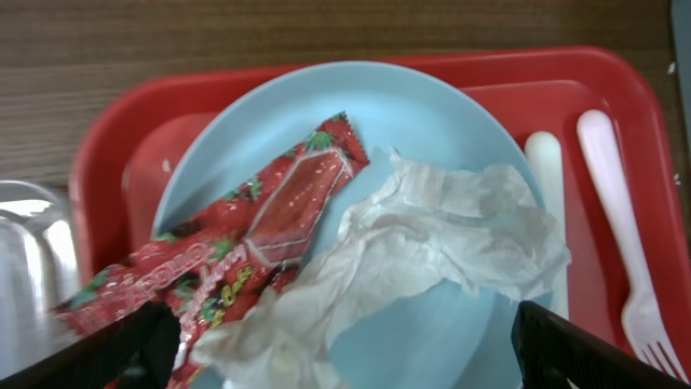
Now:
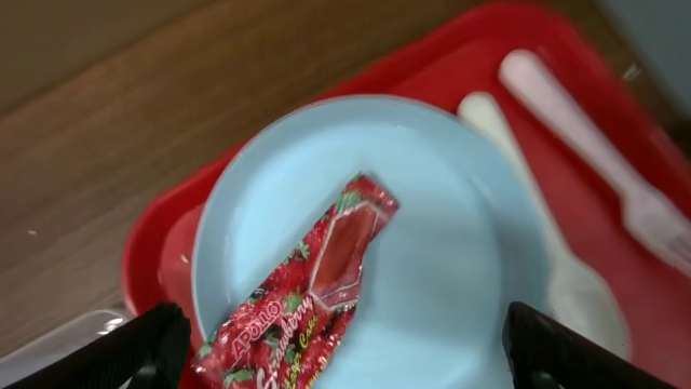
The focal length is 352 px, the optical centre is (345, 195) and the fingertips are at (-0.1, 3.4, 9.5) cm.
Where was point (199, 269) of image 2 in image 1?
[177, 185]
